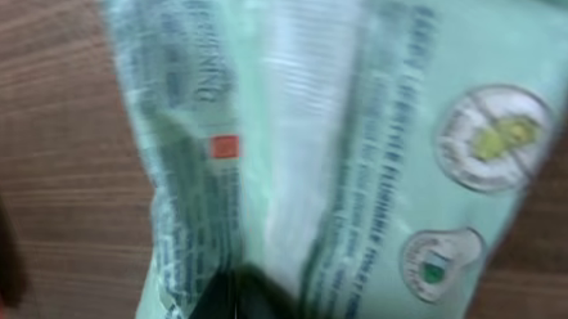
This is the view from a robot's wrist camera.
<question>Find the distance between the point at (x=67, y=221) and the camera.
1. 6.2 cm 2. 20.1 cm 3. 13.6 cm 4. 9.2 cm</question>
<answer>3</answer>
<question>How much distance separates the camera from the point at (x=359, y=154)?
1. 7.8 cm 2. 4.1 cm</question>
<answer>1</answer>
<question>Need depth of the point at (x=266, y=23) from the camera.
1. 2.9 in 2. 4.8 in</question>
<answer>1</answer>
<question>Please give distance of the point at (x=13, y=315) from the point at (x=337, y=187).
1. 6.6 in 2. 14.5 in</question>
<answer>1</answer>
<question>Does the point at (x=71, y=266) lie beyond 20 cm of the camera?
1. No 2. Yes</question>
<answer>1</answer>
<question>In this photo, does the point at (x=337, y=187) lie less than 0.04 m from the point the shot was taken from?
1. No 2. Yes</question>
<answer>1</answer>
